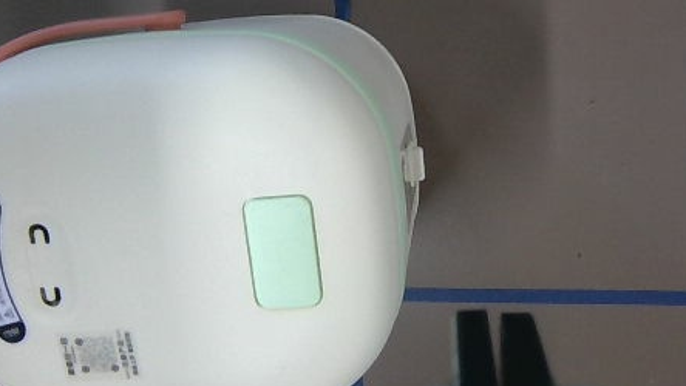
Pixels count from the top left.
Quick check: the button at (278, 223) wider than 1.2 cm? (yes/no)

yes

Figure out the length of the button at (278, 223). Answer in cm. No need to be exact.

about 4 cm

